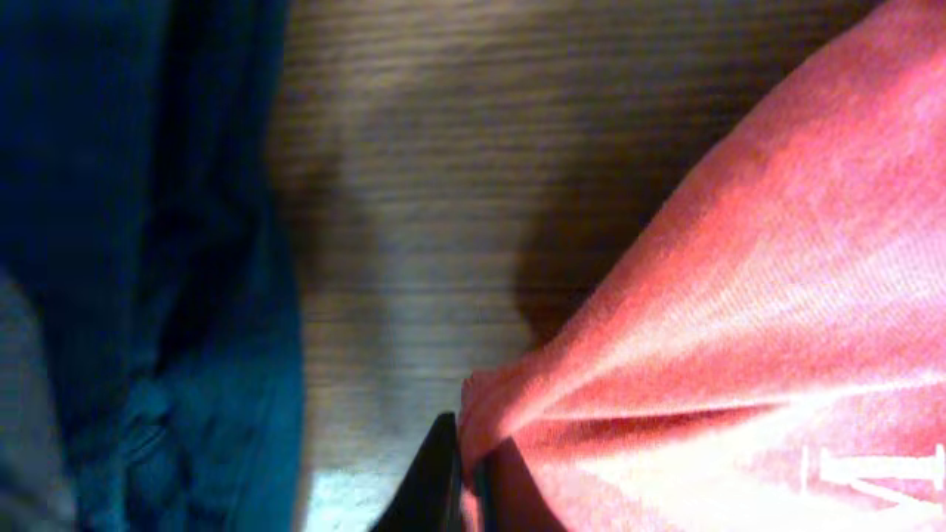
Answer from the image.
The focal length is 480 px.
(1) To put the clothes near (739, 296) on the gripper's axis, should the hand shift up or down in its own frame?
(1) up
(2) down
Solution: 1
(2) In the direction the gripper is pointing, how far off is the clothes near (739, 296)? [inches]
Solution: 0.4 in
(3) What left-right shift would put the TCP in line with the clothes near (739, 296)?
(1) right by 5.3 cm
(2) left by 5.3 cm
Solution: 1
